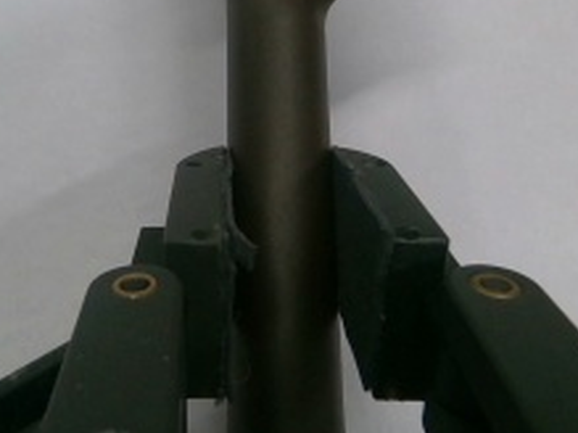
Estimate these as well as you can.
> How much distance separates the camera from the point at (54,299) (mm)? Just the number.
118
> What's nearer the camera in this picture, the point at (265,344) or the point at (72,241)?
point at (265,344)
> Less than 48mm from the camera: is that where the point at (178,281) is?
No.
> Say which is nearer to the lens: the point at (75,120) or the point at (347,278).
point at (347,278)
